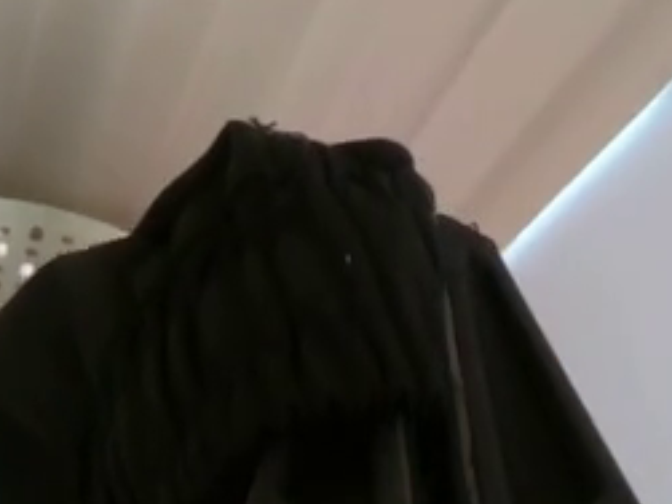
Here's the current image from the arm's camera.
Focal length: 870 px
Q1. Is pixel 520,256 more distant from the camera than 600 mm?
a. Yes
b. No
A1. a

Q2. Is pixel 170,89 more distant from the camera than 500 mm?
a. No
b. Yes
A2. b

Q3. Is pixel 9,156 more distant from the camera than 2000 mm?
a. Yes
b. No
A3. b

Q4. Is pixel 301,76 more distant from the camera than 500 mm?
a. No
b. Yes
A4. b

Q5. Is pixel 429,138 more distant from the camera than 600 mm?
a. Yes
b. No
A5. a

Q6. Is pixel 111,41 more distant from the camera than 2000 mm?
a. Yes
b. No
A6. b

